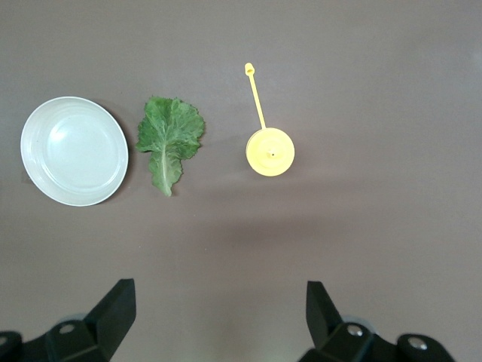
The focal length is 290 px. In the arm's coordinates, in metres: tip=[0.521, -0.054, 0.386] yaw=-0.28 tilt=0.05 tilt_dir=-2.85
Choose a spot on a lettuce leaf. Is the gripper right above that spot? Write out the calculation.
Lettuce leaf: at (171, 128)
Spot straight below the gripper: (243, 184)
Error right in the image ~ -0.129 m
Error up in the image ~ 0.103 m
Image right, in the arm's axes = (cos(yaw), sin(yaw)) = (cos(-0.28), sin(-0.28)) = (0.961, -0.276)
Image up, in the arm's axes = (-sin(yaw), cos(yaw)) = (0.276, 0.961)
Move = error right * image right + error up * image up = -0.129 * (0.961, -0.276) + 0.103 * (0.276, 0.961) = (-0.096, 0.135) m
New position = tip + move = (0.521, -0.054) + (-0.096, 0.135) = (0.425, 0.081) m
Length of the move = sqrt((-0.096)**2 + 0.135**2) = 0.166 m
Lined up (within 0.02 m)? 0.166 >= 0.02, so no
